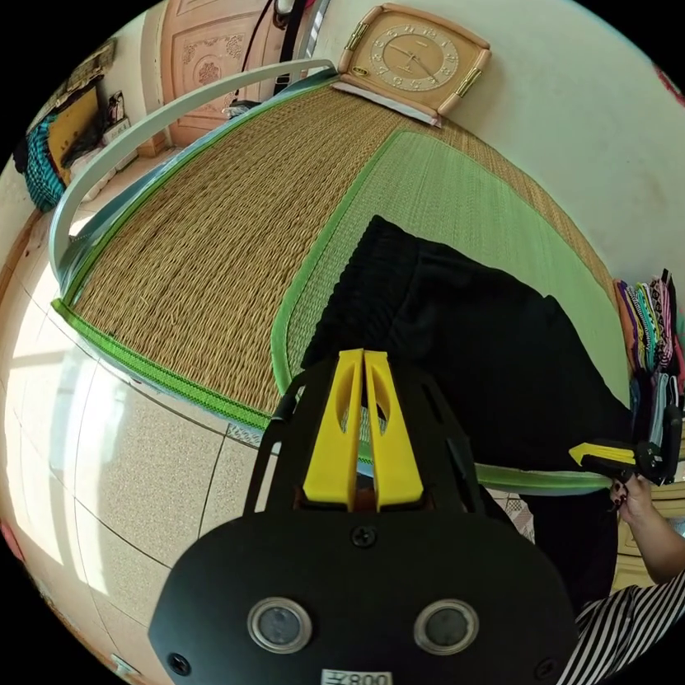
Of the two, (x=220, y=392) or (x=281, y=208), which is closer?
(x=220, y=392)

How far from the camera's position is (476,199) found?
0.481 metres

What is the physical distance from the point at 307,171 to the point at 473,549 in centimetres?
51.0

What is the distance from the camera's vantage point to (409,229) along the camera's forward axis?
0.374 metres

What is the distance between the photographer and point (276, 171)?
0.354m

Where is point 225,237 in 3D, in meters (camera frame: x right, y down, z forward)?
(-0.167, -0.150, 0.293)

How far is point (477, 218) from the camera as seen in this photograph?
0.450 metres

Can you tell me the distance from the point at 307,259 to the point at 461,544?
324 mm

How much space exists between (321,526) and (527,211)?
954mm

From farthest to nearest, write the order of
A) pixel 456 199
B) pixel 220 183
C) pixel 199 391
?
pixel 456 199 → pixel 220 183 → pixel 199 391

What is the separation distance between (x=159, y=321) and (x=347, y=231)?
0.290m

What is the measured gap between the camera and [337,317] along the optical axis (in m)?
0.277

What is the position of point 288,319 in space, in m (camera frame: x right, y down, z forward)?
(-0.064, -0.028, 0.274)

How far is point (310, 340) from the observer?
27.2 cm

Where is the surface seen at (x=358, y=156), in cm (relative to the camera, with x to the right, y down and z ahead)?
(2.5, -41.2, 42.1)

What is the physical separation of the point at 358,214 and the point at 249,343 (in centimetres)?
26.8

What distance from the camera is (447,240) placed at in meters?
0.393

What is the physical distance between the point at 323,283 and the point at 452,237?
289mm

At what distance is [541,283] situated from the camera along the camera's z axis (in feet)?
1.499

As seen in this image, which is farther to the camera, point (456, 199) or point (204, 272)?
point (456, 199)

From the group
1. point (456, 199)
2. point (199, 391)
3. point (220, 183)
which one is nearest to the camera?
point (199, 391)

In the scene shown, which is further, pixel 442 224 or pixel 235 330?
pixel 442 224

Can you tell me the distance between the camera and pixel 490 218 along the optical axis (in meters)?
0.469
